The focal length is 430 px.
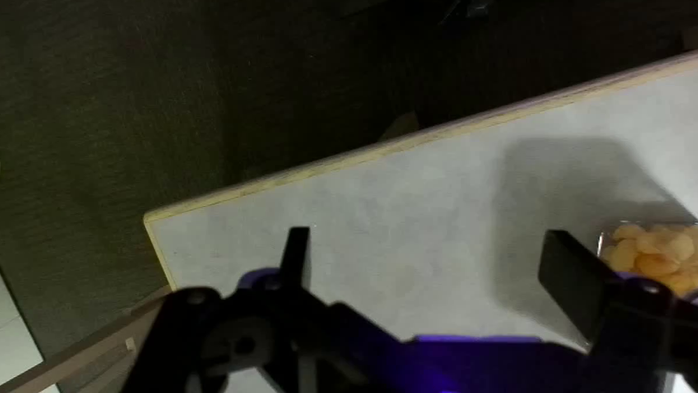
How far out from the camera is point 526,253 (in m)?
0.429

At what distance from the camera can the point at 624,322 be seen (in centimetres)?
9.3

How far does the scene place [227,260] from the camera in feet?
1.680

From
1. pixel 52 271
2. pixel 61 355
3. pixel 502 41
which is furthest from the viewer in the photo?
pixel 52 271

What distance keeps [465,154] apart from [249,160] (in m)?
0.984

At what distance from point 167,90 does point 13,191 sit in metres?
0.773

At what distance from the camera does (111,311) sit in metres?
1.610

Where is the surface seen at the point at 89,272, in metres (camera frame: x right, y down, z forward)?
(-0.961, 0.283, 1.586)

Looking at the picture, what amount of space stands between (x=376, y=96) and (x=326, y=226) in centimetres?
76.0

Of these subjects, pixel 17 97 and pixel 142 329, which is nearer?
pixel 142 329

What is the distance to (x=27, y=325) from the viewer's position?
68.34 inches

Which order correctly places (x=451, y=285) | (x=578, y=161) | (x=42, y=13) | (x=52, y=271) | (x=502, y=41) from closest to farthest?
(x=578, y=161), (x=451, y=285), (x=502, y=41), (x=42, y=13), (x=52, y=271)

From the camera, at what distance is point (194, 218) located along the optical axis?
507 millimetres

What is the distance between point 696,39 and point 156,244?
1087mm

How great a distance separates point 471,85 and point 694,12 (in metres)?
0.494

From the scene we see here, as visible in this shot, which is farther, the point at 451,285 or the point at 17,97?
the point at 17,97

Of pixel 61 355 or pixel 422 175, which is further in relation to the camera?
pixel 61 355

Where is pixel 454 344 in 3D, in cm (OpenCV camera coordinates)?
(2.4, 3.3, 9.6)

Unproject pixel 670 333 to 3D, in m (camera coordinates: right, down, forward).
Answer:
(0.069, 0.029, 0.091)

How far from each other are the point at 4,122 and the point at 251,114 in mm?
936

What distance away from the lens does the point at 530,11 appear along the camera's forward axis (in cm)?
101.8

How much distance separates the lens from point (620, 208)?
399 millimetres

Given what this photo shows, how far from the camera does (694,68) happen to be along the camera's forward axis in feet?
1.170
